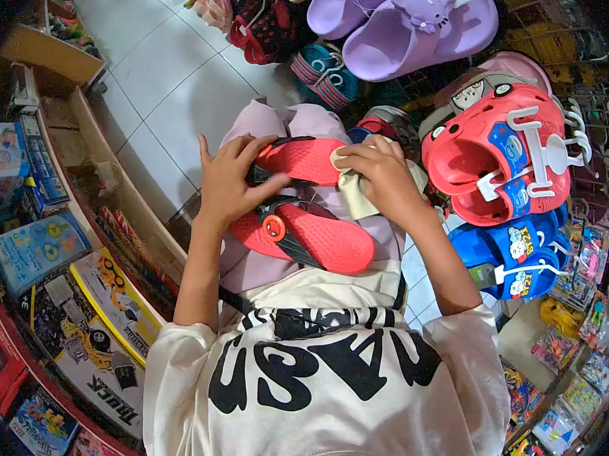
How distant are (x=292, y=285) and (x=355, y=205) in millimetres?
152

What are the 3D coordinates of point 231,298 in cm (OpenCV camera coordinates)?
(-12.0, 11.5, 36.0)

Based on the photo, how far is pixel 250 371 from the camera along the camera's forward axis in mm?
188

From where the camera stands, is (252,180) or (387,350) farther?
(252,180)

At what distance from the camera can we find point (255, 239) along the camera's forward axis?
1.095 feet

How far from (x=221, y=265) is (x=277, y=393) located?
24.1cm

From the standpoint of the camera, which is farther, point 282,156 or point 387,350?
point 282,156

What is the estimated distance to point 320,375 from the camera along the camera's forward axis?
18.6 cm

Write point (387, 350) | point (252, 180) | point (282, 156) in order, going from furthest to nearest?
point (282, 156), point (252, 180), point (387, 350)

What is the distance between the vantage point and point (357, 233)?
32.2 centimetres

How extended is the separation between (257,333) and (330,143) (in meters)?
0.282

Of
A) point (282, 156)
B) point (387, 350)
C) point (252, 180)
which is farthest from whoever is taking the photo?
point (282, 156)

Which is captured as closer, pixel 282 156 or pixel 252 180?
pixel 252 180

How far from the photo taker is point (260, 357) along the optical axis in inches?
8.02

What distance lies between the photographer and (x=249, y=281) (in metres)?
0.347

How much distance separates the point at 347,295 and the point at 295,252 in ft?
0.336

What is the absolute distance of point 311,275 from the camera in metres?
0.357

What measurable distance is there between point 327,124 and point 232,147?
0.165m

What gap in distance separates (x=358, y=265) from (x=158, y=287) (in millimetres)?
531

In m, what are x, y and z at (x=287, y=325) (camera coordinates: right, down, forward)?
(-0.020, 0.118, 0.267)

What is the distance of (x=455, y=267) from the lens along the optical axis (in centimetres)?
27.2

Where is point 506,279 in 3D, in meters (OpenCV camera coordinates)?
(0.329, 0.079, 0.266)

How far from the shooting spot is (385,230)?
0.373 metres
